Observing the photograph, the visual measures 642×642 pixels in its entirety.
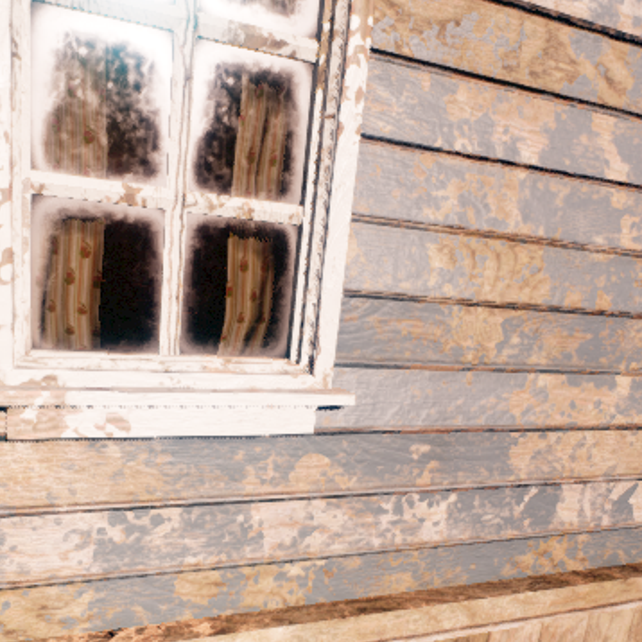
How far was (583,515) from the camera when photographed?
2.32 metres

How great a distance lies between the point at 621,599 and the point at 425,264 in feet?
5.35

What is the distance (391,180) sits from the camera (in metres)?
1.79

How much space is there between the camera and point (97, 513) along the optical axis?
1.48 meters

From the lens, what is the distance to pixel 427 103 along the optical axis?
1816mm

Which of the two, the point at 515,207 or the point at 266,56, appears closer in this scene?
the point at 266,56

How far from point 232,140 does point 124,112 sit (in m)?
1.71

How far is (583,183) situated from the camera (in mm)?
2128

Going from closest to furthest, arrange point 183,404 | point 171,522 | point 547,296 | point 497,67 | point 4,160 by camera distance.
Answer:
point 4,160
point 183,404
point 171,522
point 497,67
point 547,296

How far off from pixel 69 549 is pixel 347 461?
88 centimetres

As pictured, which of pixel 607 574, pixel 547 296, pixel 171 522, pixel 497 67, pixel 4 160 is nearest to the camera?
pixel 4 160

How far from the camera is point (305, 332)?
171 centimetres

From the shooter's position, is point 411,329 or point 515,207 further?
point 515,207

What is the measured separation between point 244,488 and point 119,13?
128cm

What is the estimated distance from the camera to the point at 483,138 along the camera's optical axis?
1.91 meters

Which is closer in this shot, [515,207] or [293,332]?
[293,332]

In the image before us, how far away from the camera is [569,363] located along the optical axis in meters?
2.18

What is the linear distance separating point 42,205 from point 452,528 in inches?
66.6

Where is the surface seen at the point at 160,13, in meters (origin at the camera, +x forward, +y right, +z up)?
(1.50, -0.41, 0.74)

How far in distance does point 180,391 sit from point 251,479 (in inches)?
15.6

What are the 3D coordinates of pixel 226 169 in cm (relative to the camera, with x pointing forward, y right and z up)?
(962, -159, 238)

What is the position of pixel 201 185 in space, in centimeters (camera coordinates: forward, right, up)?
(945, -197, 211)

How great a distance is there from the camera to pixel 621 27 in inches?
82.3
